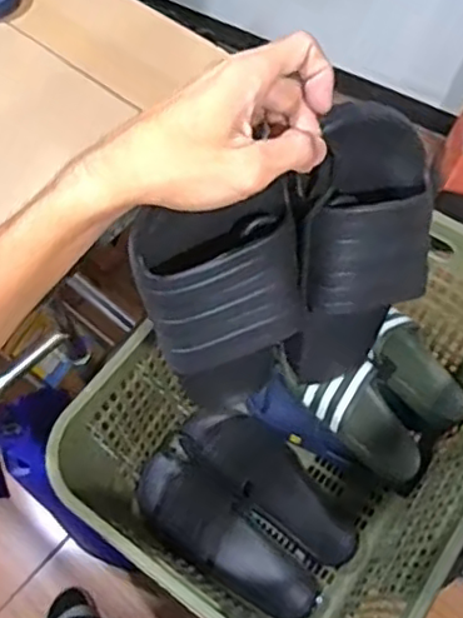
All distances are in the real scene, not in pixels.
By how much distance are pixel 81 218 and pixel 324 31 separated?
1742 mm

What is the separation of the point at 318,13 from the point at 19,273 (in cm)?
176.8

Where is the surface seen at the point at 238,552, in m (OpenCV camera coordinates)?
(0.009, 0.329, 0.989)

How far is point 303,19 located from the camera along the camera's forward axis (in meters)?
1.95

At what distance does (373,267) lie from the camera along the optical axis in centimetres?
50.2

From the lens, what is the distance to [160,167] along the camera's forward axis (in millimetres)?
373

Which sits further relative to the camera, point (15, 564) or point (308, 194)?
point (15, 564)

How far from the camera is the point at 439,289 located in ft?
3.28

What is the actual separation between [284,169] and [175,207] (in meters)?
0.06

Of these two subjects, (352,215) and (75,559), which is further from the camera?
(75,559)

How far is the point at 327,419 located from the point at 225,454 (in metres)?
0.15

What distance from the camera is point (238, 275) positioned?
0.46 m

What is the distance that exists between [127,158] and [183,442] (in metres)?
0.74

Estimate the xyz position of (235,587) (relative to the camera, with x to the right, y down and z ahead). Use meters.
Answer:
(0.005, 0.370, 0.974)

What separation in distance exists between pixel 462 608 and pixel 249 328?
47.62 inches

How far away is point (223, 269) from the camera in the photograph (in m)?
0.45

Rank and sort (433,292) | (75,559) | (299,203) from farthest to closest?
(75,559) > (433,292) > (299,203)

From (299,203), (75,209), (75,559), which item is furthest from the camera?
(75,559)

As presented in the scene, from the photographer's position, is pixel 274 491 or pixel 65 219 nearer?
pixel 65 219

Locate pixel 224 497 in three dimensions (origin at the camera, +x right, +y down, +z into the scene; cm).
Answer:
(-1.0, 25.0, 96.8)

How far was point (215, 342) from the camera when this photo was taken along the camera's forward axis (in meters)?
0.49

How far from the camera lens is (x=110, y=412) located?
0.88 metres

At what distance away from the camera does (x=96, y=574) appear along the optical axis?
1463mm
